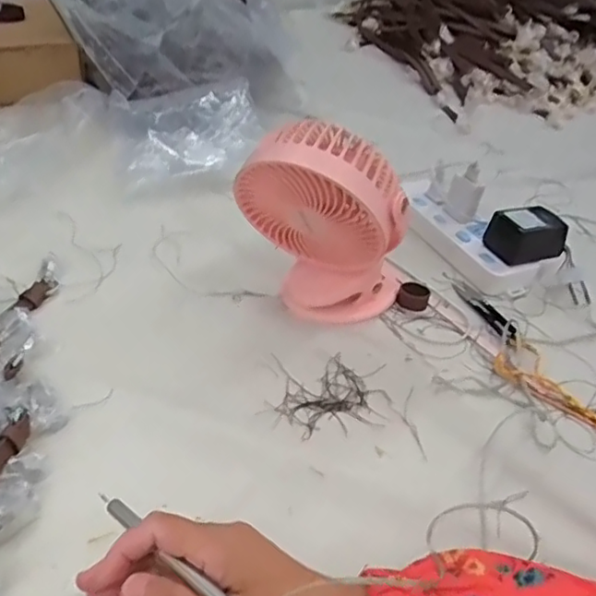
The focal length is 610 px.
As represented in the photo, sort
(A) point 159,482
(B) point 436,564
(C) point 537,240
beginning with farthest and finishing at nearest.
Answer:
(C) point 537,240 → (A) point 159,482 → (B) point 436,564

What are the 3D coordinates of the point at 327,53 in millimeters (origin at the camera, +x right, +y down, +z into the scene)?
(57, -466, 1156)

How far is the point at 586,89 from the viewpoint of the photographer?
1.055 metres

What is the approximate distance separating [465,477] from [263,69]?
0.624 metres

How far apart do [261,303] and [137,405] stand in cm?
15.5

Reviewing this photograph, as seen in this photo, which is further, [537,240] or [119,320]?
[537,240]

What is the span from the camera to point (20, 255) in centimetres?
61.7

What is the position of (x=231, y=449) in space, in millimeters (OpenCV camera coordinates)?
(-52, 118, 473)

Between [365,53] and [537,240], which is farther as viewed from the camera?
[365,53]

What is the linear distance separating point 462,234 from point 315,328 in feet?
0.727

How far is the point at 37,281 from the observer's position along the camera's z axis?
57.8 cm

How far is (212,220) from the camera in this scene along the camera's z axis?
685 millimetres

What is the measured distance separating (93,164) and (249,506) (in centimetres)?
46.6

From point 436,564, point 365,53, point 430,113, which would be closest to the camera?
point 436,564

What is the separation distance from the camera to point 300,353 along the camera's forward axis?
1.790 feet

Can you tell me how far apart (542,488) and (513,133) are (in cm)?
71.2

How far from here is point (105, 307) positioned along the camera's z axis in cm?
58.0

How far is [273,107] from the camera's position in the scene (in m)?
0.890

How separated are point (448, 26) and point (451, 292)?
0.673m

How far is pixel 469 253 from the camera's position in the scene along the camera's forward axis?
2.127ft

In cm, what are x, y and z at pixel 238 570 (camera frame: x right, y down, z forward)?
(-3.2, 14.6, 32.5)

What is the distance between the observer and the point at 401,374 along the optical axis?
0.532 m

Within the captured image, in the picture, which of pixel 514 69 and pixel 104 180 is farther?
pixel 514 69
